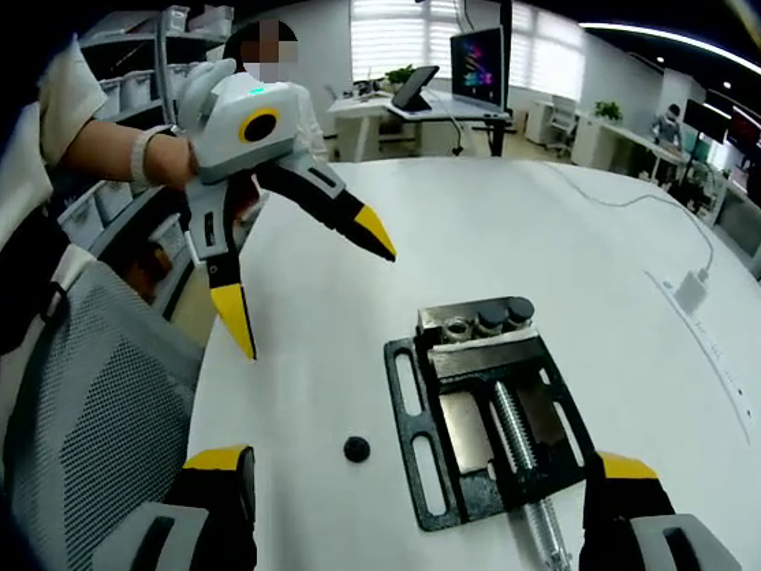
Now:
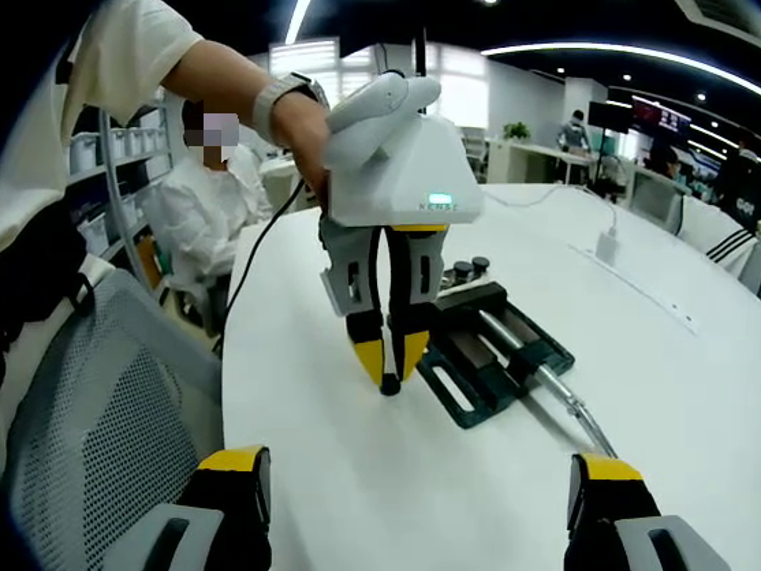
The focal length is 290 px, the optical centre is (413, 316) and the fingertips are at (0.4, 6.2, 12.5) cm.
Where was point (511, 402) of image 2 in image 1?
[493, 515]
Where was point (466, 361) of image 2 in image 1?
[452, 456]
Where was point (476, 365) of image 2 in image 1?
[460, 467]
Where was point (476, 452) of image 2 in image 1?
[429, 564]
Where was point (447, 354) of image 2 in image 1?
[439, 426]
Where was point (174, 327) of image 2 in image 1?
[153, 322]
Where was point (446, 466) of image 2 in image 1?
out of view
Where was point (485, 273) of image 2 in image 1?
[524, 326]
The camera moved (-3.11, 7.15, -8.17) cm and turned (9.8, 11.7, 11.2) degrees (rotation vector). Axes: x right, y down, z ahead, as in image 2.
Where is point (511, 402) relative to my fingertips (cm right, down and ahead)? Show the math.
Match in image 1: (493, 515)
Lens distortion: too large to triangulate
Depth: about 21.7 cm
Right of the camera: about 7.9 cm
Down from the camera: about 6.9 cm
From the fingertips = (right, down, depth) - fingertips = (7.9, 6.9, 21.7) - (0.4, 6.2, 12.5) = (7.5, 0.7, 9.2) cm
Would closing now pinch that exact spot? no
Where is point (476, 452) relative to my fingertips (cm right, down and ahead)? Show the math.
Match in image 1: (429, 564)
Lens distortion: too large to triangulate
Depth: about 18.8 cm
Right of the camera: about 4.5 cm
Down from the camera: about 9.7 cm
From the fingertips = (right, down, depth) - fingertips = (4.5, 9.7, 18.8) - (0.4, 6.2, 12.5) = (4.1, 3.5, 6.3) cm
Would closing now pinch that exact spot? no
